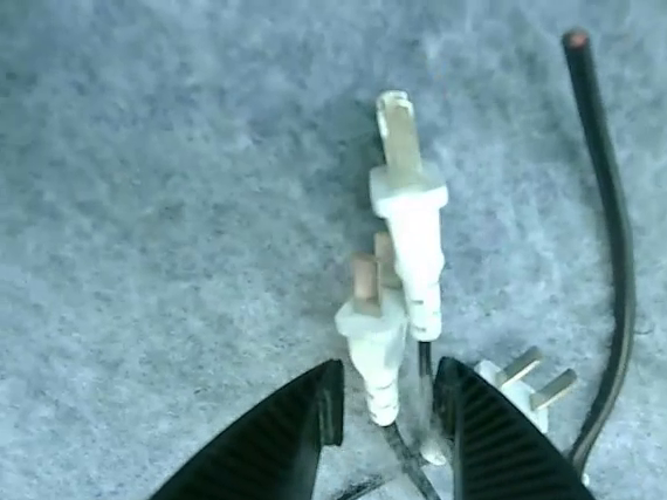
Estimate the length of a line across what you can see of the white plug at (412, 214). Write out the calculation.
Physical size ≈ 1.2 cm
Edges: (386, 223), (444, 205)
Size in pixels = sqrt((444 - 386)^2 + (223 - 205)^2) = 61 px
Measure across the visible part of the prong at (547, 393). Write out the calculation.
Physical size ≈ 1.6 cm
Edges: (530, 406), (576, 374)
Size in pixels = sqrt((576 - 530)^2 + (406 - 374)^2) = 56 px
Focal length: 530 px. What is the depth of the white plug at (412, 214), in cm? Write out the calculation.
Depth = focal length * physical size / size in pixels = 530 * 1.2 / 61 = 10.4 cm
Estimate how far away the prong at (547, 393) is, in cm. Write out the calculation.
Depth = focal length * physical size / size in pixels = 530 * 1.6 / 56 = 15.1 cm
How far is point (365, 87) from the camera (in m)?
0.111
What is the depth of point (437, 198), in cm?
10.6
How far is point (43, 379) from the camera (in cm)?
17.6
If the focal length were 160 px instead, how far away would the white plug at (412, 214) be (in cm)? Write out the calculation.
Depth = focal length * physical size / size in pixels = 160 * 1.2 / 61 = 3.1 cm
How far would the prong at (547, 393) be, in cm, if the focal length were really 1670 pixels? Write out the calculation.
Depth = focal length * physical size / size in pixels = 1670 * 1.6 / 56 = 47.7 cm
